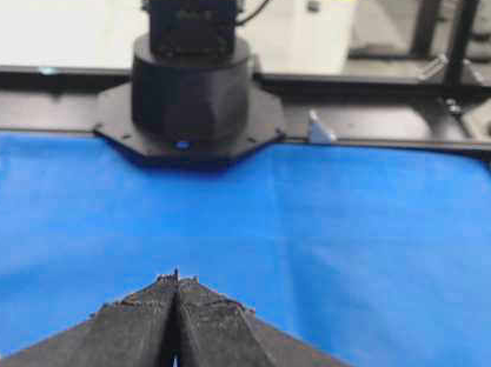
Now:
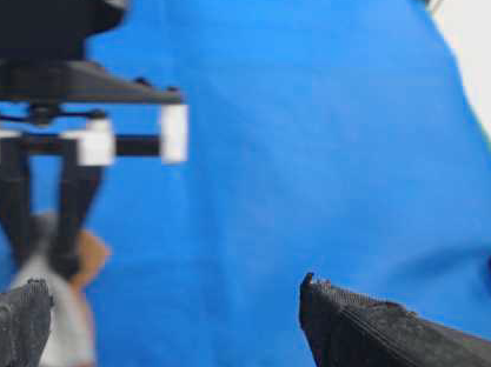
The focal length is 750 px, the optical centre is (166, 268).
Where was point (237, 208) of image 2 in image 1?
[346, 357]
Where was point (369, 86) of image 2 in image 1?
[464, 258]
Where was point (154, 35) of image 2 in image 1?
[266, 218]
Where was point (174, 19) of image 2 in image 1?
[283, 205]
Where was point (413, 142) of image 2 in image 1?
out of view
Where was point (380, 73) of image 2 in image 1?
[474, 247]
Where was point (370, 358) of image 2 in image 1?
on the gripper
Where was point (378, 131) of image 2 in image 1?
[476, 295]
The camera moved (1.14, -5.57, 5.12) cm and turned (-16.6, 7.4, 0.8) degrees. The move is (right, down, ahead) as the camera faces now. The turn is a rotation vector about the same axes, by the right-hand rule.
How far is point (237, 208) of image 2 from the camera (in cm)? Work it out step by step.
In image 1: (346, 357)
Lens distortion: small
Corrected for the turn = (346, 357) rotated by (16.6, -7.4, -0.8) degrees = (246, 136)
Disparity in y = 136 − 208 = -72 px
Pixels from centre = 136 − 268 = -132 px
Depth = (focal length × move down − pixels from centre × move ahead) ÷ disparity = (750 × (-5.57) − (-132) × 5.12) ÷ (-72) = (-4177.5 − (-675.84)) ÷ (-72) = -3501.66 ÷ (-72) = 48.6 cm
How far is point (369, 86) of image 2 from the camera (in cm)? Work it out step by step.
In image 1: (464, 258)
Lens distortion: small
Corrected for the turn = (464, 258) rotated by (16.6, -7.4, -0.8) degrees = (366, 35)
Disparity in y = 35 − 86 = -51 px
Pixels from centre = 35 − 268 = -233 px
Depth = (focal length × move down − pixels from centre × move ahead) ÷ disparity = (750 × (-5.57) − (-233) × 5.12) ÷ (-51) = (-4177.5 − (-1192.96)) ÷ (-51) = -2984.54 ÷ (-51) = 58.5 cm
